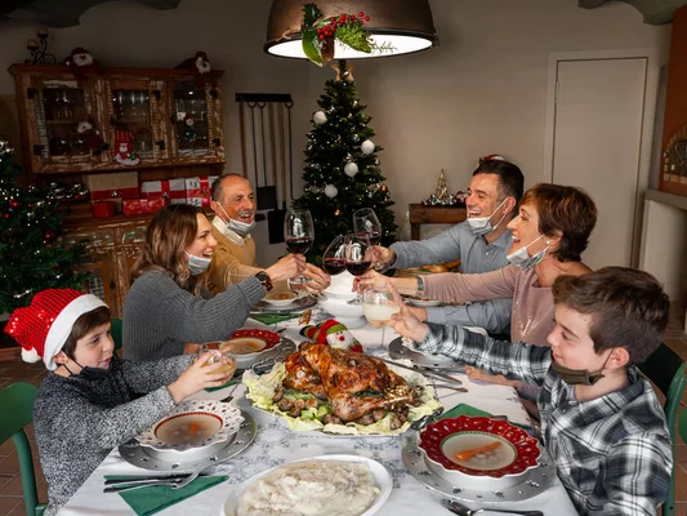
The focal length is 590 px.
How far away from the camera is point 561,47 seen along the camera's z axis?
541 cm

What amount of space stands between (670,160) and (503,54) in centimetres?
176

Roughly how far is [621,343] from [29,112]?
432 cm

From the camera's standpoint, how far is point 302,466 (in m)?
1.19

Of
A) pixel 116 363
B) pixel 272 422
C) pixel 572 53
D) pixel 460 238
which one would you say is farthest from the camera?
pixel 572 53

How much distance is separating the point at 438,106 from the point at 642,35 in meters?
1.86

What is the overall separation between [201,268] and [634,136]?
471 centimetres

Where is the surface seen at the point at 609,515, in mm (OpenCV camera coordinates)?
(487, 471, 1084)

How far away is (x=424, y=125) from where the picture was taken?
5.75 m

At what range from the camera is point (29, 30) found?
4.49 m

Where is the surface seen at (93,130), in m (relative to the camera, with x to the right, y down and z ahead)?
(-1.90, -0.97, 4.53)

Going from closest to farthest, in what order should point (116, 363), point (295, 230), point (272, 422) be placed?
point (272, 422)
point (116, 363)
point (295, 230)

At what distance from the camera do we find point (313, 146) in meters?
4.87

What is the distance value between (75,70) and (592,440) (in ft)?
14.1

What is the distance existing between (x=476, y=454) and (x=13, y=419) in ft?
3.87

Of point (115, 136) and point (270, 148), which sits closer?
point (115, 136)

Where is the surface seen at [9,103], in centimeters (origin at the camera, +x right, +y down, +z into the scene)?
(-250, -116, 446)

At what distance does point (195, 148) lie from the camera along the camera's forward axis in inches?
198

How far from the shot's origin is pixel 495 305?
2305 mm

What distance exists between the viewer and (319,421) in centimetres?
138

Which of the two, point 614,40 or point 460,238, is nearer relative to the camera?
point 460,238

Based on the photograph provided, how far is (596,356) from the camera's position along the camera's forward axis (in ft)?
4.20

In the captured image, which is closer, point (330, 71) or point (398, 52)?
point (398, 52)
